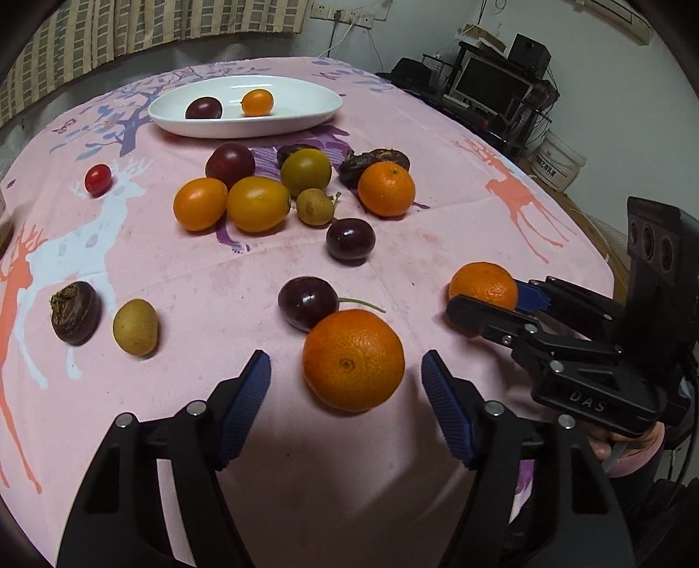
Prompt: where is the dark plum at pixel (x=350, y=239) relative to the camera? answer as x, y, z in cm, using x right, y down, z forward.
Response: (0.3, -2.8, 15.3)

